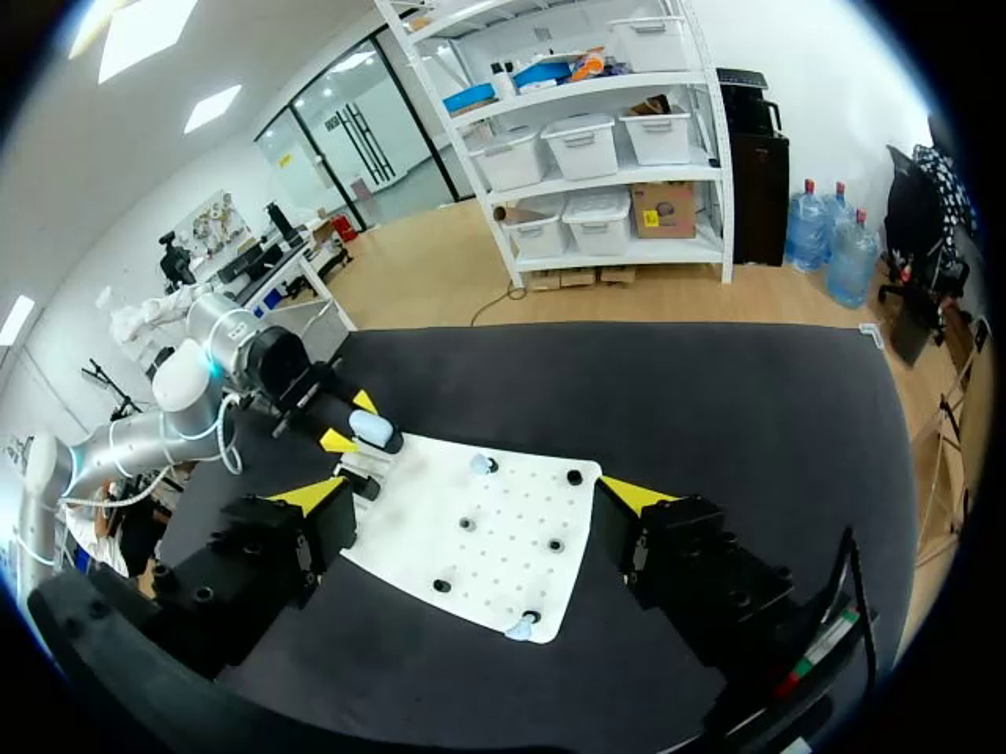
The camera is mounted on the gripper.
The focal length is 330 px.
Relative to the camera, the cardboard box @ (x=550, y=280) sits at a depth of 173.9 centimetres.
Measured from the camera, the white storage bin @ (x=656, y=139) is 96.1 centimetres away.
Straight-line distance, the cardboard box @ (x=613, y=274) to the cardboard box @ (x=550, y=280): 35.0 centimetres.
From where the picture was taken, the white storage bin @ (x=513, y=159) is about 123.6 centimetres away.
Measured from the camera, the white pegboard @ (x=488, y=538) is 25.4 centimetres away.
